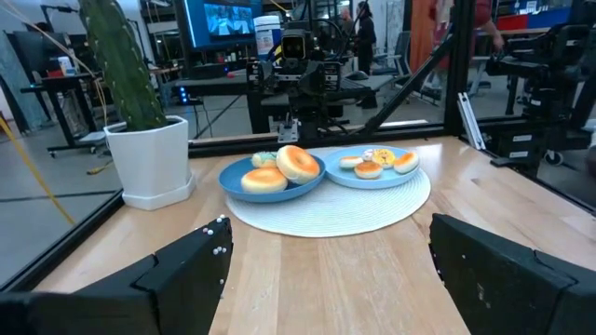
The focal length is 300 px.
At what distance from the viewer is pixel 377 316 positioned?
28.9 cm

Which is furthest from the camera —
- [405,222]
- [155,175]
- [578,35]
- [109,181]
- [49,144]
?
[49,144]

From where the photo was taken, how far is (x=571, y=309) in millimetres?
56

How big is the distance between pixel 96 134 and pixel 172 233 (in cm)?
426.3

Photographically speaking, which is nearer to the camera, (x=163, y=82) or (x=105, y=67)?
(x=105, y=67)

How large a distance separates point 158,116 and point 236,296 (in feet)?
1.156

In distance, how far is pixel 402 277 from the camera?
33.4 centimetres

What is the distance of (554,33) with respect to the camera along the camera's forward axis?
27.61 inches

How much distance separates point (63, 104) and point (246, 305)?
4.607 metres

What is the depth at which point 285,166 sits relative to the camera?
1.728ft

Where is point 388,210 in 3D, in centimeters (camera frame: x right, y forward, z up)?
(13.6, 46.4, -6.2)

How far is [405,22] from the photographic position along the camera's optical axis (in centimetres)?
472.2

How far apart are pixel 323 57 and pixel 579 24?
1.941ft

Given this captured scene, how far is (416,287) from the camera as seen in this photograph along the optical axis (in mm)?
319

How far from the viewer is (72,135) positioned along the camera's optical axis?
3721 millimetres

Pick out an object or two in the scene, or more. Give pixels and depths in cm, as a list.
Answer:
- big donuts [298, 163]: 53.2 cm

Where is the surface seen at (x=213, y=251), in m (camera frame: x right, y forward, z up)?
(-0.025, 0.087, -0.024)
